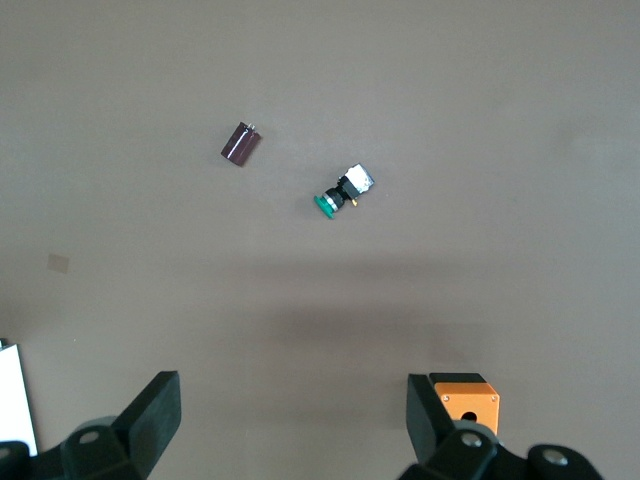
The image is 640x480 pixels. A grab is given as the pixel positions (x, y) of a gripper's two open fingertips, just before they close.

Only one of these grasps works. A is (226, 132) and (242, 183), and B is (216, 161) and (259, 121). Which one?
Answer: B

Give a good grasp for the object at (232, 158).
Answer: [[226, 134], [258, 155]]

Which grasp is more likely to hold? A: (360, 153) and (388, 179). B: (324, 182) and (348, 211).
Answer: B

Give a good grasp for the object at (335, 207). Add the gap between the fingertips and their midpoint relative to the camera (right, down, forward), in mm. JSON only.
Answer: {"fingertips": [[331, 175], [359, 210]], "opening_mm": 61, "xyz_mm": [31, -66, 532]}

